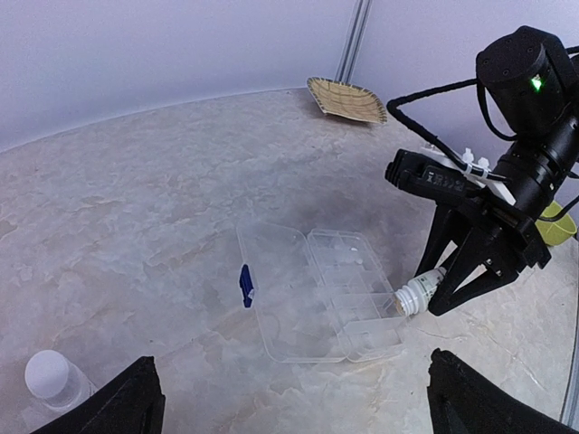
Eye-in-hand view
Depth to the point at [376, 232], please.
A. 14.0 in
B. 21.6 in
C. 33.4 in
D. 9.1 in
A
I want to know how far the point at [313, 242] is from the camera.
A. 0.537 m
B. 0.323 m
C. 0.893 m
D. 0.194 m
B
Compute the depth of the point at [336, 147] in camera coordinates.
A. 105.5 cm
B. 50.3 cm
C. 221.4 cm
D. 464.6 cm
B
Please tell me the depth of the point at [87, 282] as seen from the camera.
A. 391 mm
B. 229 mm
B
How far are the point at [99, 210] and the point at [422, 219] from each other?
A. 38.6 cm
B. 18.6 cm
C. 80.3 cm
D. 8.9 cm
A
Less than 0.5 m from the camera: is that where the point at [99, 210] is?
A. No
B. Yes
B
